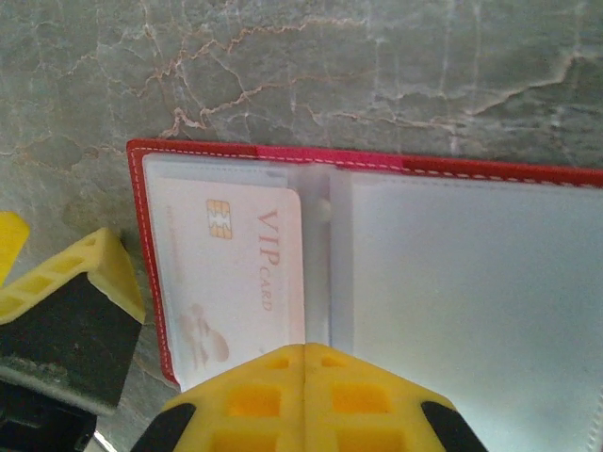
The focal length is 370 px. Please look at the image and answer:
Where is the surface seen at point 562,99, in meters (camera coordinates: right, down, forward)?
(0.048, -0.023, 0.068)

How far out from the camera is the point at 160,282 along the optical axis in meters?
0.149

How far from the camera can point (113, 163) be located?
14.9 cm

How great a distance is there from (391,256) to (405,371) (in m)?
0.034

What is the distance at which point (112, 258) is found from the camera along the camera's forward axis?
14.3 centimetres

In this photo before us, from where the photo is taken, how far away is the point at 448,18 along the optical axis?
74 mm

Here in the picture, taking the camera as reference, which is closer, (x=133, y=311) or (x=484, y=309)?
(x=484, y=309)

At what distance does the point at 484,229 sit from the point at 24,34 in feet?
0.644

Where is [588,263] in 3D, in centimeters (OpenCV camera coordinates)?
(5.7, 0.8, 7.3)

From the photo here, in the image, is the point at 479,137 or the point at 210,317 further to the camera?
the point at 210,317

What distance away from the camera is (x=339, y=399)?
0.072 m

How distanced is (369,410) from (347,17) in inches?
3.37

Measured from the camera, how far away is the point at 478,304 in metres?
0.087

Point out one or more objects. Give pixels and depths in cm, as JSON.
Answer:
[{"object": "credit card", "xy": [236, 273], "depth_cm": 12.4}, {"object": "card holder", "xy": [207, 151], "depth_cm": 11.9}, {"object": "table", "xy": [378, 75], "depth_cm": 8.5}]

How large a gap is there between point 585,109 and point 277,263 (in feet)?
0.272

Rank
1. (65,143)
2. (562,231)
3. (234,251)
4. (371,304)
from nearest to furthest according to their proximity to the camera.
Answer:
(562,231)
(371,304)
(234,251)
(65,143)

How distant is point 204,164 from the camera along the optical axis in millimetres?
120

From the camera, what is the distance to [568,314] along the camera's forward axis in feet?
0.254
